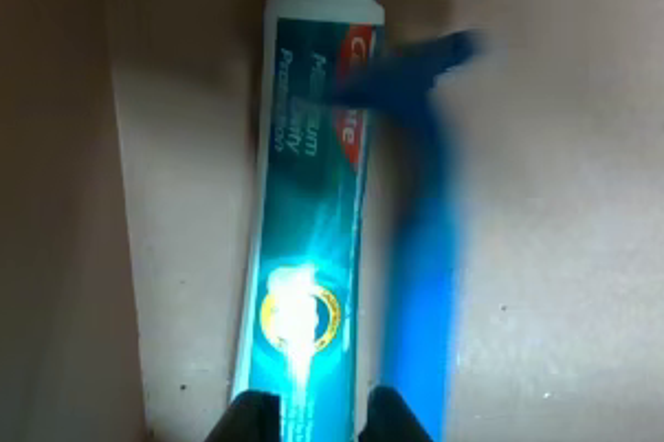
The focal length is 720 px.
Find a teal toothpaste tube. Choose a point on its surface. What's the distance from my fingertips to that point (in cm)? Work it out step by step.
Where the fingertips would meet: at (294, 425), depth ≈ 9.5 cm
Teal toothpaste tube: at (324, 20), depth ≈ 12.1 cm
Forward = object depth - fingertip depth = 12.1 - 9.5 = 2.6 cm
Right of the fingertips ≈ 0.5 cm
Down from the fingertips ≈ -5.9 cm
Straight-line distance = √(forward² + right² + down²) = √(2.6² + 0.5² + (-5.9)²) = 6.5 cm
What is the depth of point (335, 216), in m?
0.128
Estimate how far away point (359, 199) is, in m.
0.130
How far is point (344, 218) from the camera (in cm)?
12.8
